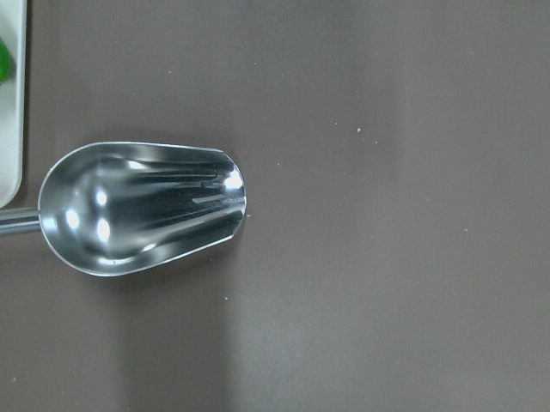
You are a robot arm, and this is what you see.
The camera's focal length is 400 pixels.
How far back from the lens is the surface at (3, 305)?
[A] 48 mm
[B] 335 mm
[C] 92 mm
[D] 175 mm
B
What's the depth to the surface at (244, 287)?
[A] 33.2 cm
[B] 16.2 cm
A
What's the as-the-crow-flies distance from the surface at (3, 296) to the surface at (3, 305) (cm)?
0.8 cm
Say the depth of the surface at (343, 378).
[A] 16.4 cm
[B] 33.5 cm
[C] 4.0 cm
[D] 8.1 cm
B
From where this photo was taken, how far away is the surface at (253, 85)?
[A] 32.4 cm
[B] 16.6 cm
A
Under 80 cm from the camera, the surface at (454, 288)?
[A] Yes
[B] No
A
